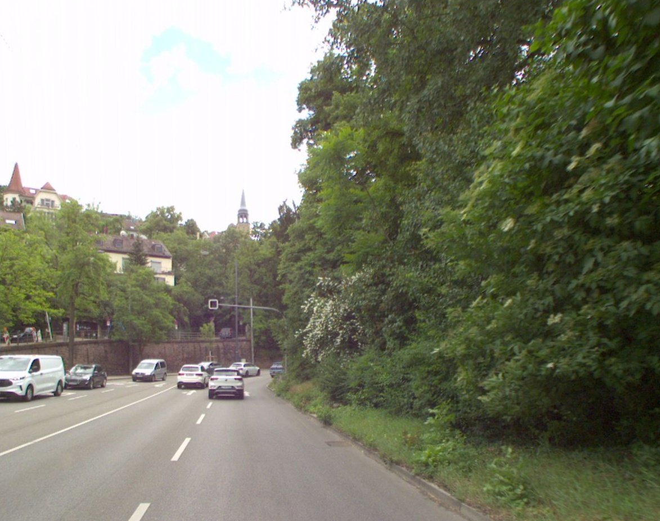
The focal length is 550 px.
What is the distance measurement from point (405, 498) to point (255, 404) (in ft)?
54.9

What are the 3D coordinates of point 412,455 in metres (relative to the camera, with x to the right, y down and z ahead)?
(1.19, 2.85, 8.01)

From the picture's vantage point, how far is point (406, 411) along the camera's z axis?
38.9 ft

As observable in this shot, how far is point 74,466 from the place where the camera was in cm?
770

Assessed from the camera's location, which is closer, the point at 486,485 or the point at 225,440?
the point at 486,485

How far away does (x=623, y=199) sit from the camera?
5560 millimetres

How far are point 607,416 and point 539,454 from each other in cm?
155

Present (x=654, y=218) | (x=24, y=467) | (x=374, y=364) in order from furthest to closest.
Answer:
(x=374, y=364) → (x=24, y=467) → (x=654, y=218)

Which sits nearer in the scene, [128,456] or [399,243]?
[128,456]

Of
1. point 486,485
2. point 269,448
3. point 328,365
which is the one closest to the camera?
point 486,485

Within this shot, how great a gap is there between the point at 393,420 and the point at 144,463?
5124 mm

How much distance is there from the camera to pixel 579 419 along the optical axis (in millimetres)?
7138

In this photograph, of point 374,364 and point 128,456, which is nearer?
point 128,456

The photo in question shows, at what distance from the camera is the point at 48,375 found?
2255 cm

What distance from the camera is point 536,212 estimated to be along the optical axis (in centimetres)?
597

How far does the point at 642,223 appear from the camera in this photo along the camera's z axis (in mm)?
5419

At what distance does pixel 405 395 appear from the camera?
444 inches

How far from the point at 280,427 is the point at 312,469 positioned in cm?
583

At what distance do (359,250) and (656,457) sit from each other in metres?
11.4

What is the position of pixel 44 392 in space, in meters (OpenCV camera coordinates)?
(-12.82, 5.65, 22.16)

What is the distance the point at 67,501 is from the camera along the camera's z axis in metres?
5.63

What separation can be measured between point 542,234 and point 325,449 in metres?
6.03

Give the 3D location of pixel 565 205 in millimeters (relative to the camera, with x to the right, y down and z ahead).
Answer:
(2025, -426, 5487)
